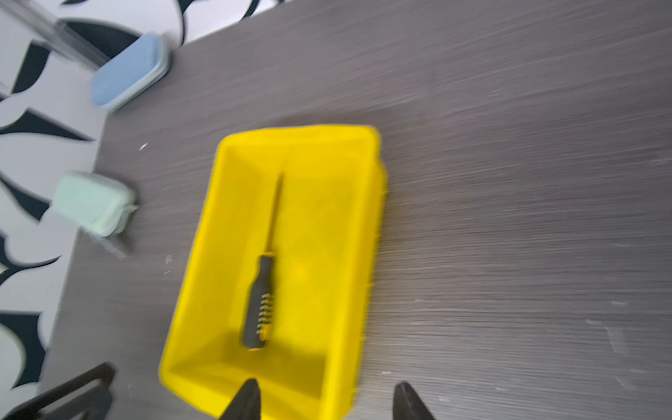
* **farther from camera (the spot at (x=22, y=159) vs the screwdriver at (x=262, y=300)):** The spot at (x=22, y=159)
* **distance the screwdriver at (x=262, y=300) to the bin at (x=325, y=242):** 0.085 metres
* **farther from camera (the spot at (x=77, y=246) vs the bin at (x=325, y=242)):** The spot at (x=77, y=246)
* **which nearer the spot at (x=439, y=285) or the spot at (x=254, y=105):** The spot at (x=439, y=285)
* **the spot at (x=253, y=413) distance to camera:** 0.083 metres
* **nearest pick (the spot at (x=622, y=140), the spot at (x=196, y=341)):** The spot at (x=622, y=140)
